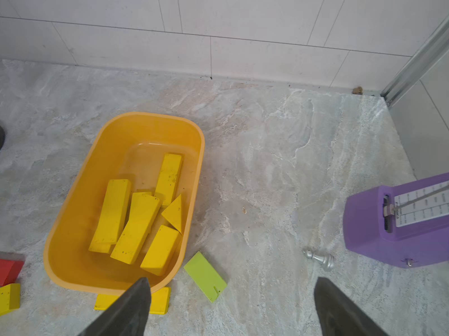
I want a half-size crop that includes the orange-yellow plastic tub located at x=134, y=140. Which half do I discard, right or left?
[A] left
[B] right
[B] right
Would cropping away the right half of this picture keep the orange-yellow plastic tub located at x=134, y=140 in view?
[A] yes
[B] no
[A] yes
